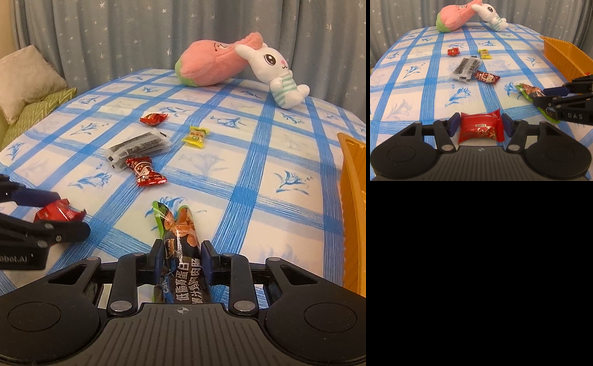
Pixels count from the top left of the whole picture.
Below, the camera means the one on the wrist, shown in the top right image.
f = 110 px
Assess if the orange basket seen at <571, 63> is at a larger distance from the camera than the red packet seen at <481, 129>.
yes
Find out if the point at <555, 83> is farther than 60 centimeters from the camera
no
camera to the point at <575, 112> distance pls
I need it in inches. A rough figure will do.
4 inches
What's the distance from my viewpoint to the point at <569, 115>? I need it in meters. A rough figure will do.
0.10 meters
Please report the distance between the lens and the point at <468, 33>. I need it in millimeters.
449 millimeters
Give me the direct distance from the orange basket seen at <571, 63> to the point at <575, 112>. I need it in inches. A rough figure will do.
8 inches
